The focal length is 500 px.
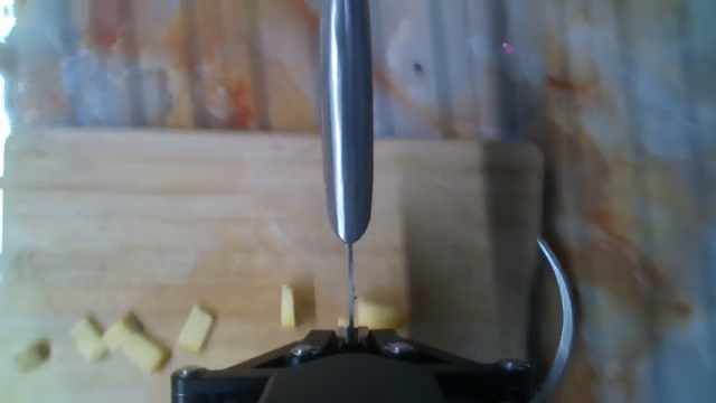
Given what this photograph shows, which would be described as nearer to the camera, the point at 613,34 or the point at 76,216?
the point at 76,216

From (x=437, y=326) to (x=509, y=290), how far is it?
0.165 ft

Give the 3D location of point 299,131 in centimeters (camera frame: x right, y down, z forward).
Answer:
(-4.1, -4.4, 33.6)

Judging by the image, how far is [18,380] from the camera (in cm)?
31.3

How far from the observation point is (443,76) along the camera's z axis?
337 mm

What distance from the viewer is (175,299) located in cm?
31.6

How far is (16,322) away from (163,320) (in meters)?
0.092

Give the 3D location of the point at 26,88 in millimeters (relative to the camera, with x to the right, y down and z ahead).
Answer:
(-223, -72, 337)

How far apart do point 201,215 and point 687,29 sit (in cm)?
34.1

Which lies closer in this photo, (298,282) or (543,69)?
(298,282)

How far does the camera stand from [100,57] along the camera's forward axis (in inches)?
13.29

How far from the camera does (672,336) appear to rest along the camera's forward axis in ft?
1.095

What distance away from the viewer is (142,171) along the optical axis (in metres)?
0.319

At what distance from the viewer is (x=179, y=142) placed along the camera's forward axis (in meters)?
0.319

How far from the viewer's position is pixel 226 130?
33.6cm

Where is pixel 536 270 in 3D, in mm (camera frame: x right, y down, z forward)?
(114, 48, 330)

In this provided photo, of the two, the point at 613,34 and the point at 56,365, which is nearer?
the point at 56,365

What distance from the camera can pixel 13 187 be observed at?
318mm

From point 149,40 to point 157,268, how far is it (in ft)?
0.493

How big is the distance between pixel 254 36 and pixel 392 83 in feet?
0.318

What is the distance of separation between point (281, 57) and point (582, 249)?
23.6 centimetres
